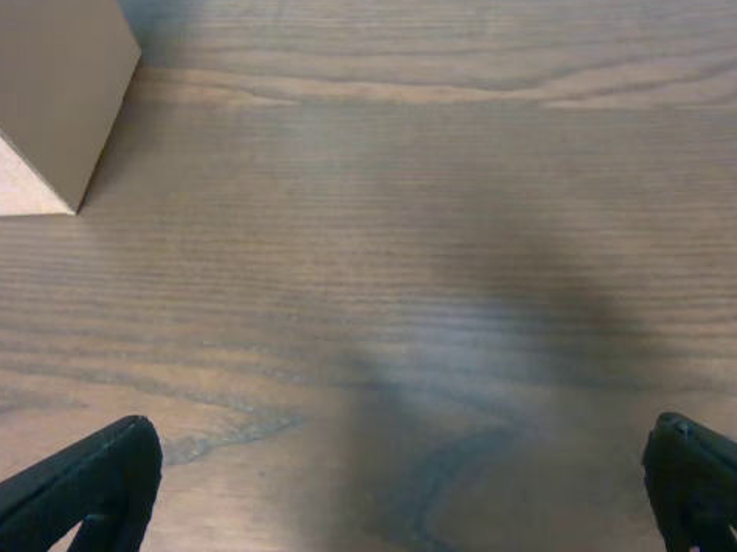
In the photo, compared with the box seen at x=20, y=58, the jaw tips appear lower.
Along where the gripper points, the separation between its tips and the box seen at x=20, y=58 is 0.159 m.
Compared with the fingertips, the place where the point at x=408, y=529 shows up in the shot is lower.
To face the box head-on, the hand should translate 0.162 m to the left and 0.065 m up.
